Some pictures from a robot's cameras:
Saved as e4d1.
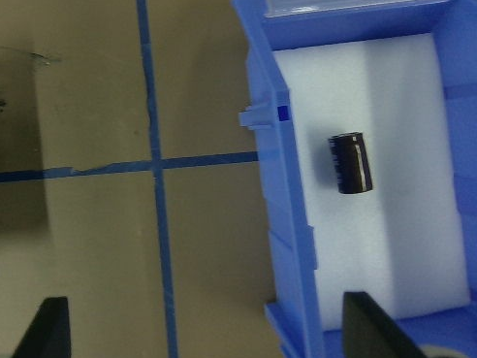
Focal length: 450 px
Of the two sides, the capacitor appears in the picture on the right.
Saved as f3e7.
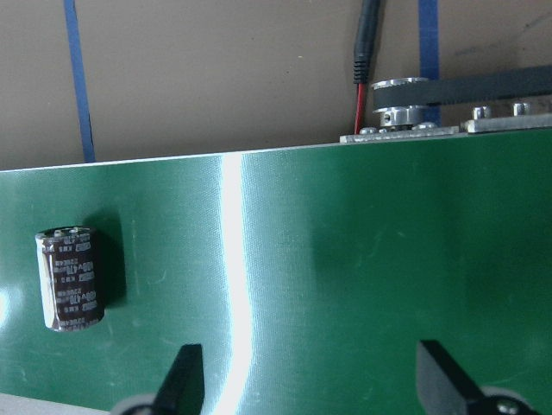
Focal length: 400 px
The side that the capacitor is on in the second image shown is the left.
